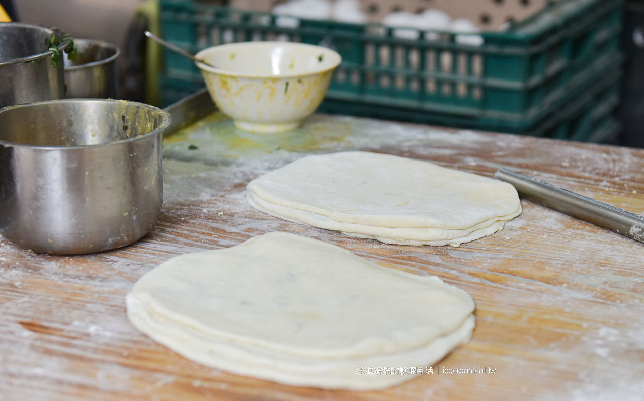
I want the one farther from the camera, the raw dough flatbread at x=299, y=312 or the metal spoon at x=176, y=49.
metal spoon

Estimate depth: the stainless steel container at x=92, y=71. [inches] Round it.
36

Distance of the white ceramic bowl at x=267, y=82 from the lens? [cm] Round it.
95

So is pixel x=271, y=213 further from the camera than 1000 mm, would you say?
Nope.

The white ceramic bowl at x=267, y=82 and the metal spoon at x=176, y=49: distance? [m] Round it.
0.10

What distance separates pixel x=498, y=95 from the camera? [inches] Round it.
44

